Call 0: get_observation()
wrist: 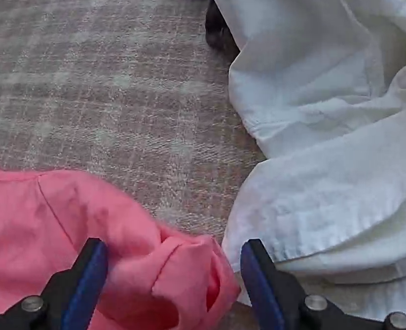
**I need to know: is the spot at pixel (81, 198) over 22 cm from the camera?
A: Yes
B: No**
B

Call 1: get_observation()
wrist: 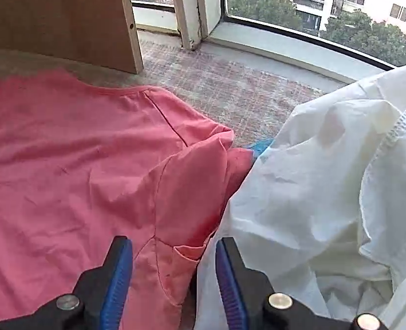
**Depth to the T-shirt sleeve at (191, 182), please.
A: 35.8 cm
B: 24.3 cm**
B

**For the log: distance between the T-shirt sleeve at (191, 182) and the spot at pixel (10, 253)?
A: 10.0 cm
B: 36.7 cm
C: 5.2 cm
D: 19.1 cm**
D

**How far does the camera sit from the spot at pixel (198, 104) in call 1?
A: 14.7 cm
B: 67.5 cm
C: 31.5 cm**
C

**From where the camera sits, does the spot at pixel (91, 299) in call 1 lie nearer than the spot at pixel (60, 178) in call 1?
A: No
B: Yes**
B

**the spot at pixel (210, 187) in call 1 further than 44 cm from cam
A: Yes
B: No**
B

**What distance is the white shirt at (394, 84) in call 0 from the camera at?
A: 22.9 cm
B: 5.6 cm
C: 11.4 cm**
C

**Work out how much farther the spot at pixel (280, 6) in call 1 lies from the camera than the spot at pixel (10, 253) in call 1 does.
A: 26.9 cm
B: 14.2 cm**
B

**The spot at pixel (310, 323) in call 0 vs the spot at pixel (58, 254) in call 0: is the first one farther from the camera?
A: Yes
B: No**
B

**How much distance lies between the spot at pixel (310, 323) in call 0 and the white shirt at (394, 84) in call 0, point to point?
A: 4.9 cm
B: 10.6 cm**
B

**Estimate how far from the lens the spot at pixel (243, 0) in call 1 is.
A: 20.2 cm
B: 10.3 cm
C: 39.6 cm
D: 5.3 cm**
C

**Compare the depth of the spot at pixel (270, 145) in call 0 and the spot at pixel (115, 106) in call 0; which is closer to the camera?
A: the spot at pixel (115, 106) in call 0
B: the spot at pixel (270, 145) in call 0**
B

